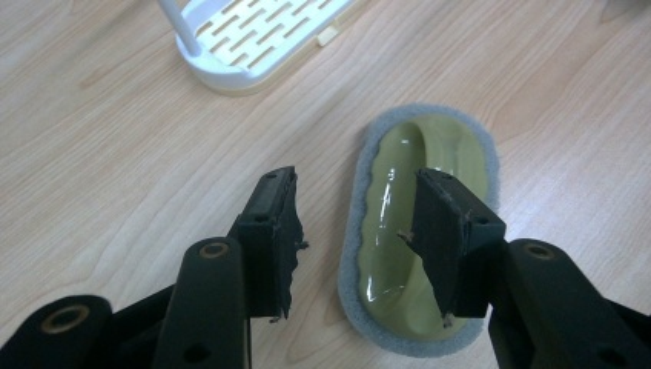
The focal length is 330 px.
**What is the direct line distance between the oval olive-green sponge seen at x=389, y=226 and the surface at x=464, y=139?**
About 5.6 centimeters.

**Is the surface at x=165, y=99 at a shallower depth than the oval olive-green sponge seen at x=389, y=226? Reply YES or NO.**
NO

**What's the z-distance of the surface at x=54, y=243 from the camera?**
That's 20.1 centimeters.

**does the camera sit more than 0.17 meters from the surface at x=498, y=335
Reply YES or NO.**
NO

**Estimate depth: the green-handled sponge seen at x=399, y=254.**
Approximately 16.2 centimeters.

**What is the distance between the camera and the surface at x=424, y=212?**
9.7 centimeters, roughly.

